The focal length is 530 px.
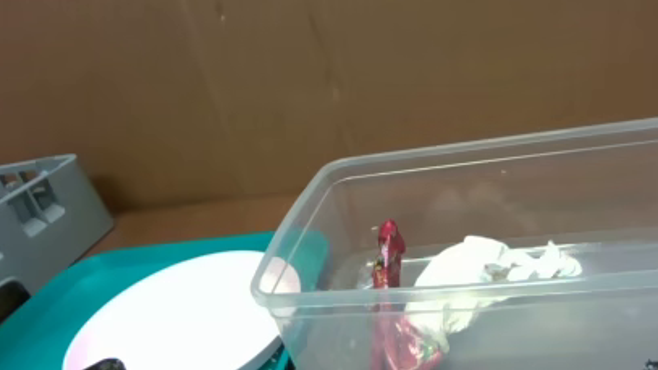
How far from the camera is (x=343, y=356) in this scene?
0.963 feet

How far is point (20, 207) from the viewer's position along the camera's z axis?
1.965ft

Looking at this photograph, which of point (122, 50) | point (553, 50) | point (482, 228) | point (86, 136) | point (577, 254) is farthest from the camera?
point (86, 136)

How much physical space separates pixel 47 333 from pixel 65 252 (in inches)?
6.06

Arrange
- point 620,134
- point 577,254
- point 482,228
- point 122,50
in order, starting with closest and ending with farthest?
point 620,134
point 577,254
point 482,228
point 122,50

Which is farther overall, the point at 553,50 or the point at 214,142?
the point at 214,142

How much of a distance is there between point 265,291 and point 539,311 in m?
0.145

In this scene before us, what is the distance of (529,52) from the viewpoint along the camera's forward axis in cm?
54.0

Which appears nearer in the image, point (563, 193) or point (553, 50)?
point (563, 193)

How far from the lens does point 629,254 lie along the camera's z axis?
1.246 ft

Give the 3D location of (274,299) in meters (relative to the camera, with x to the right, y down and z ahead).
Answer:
(-0.028, 0.061, 0.283)

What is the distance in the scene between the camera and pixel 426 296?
256mm

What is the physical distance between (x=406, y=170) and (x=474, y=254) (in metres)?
0.087

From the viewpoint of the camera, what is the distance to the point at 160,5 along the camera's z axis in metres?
0.609

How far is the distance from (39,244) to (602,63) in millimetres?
640

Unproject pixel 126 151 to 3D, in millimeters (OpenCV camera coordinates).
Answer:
(-260, -44, 710)

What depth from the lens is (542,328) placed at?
250mm

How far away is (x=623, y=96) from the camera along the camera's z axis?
1.759 feet

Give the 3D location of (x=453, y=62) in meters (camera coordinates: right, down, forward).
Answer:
(0.137, -0.134, 0.563)

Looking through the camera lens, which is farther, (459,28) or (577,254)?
(459,28)

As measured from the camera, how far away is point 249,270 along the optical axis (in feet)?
1.577

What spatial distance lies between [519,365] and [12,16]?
2.237ft

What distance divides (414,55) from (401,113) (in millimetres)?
69
